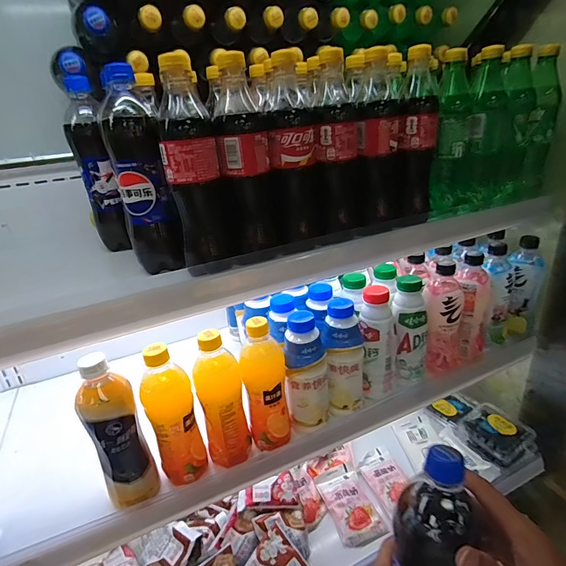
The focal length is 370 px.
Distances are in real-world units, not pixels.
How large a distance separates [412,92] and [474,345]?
438 mm

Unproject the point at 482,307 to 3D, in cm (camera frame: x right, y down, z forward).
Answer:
(34.6, 4.3, 64.1)

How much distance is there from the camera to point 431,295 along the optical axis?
607 mm

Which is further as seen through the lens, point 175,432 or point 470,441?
point 470,441

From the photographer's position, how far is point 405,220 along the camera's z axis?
1.828 feet

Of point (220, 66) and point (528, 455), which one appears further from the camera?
point (528, 455)

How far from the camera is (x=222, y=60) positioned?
1.326ft

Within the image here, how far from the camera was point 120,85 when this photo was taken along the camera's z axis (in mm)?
419

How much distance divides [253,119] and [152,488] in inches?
19.16

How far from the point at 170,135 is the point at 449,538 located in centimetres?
45.9

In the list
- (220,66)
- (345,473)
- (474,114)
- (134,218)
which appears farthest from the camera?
(345,473)

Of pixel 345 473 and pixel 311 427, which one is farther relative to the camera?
pixel 345 473

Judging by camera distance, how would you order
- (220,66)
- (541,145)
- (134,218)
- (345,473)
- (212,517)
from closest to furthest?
1. (220,66)
2. (134,218)
3. (541,145)
4. (212,517)
5. (345,473)

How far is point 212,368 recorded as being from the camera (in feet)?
1.560

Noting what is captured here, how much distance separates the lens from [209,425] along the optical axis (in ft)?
1.647

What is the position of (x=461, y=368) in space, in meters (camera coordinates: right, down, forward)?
(0.323, 0.154, 0.668)

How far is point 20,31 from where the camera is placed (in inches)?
38.90

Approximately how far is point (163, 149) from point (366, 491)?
2.402 feet

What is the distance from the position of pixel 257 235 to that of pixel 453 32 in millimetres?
675

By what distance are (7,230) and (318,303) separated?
549 millimetres

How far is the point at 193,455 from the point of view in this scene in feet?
1.619

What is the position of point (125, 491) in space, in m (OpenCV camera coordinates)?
(-0.197, 0.261, 0.464)

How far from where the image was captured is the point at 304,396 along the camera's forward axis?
537 millimetres
